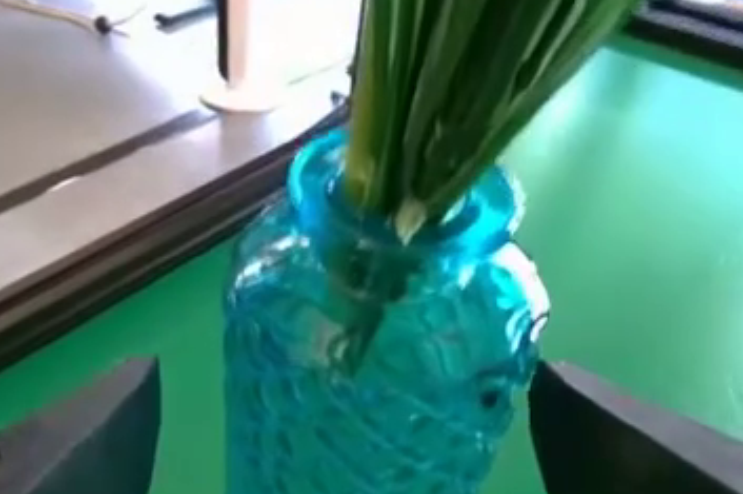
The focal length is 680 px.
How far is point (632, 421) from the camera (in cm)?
8.0
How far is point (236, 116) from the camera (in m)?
2.130
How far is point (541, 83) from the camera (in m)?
0.078
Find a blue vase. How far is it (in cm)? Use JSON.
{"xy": [384, 326], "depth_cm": 9.8}
